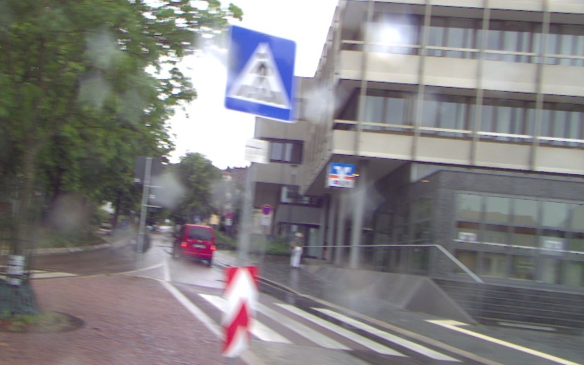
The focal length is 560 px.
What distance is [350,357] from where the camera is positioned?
27.9 ft

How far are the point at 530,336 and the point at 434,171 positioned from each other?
41.2 feet

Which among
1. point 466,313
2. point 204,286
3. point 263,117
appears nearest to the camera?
point 263,117

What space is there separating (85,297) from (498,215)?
1651 centimetres

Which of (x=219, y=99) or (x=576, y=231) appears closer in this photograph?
(x=219, y=99)

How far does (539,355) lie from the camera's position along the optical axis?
11101 millimetres

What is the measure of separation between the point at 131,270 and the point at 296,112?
1427cm

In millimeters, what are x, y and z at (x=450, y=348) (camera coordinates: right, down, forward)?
(2943, 3045, 10937)

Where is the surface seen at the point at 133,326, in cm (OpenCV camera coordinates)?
(-231, 203, 784)

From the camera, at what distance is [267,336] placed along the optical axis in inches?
363

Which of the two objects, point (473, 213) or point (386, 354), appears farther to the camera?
point (473, 213)

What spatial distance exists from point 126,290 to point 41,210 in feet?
19.1

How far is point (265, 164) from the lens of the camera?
1852 inches

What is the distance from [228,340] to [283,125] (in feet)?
13.0

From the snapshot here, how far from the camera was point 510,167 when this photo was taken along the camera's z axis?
86.6ft

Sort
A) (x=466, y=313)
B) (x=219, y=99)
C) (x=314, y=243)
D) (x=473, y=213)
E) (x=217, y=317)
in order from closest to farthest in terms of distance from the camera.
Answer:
(x=219, y=99)
(x=217, y=317)
(x=466, y=313)
(x=473, y=213)
(x=314, y=243)

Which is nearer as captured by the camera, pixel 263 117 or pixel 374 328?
pixel 263 117

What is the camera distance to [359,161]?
91.2ft

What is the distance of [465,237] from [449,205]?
132 cm

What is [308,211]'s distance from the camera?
4678 centimetres

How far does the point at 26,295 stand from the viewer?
677 centimetres

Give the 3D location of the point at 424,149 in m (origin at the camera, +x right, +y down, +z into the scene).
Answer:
(5.73, -1.33, 26.27)

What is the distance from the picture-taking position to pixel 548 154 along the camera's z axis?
26.6m
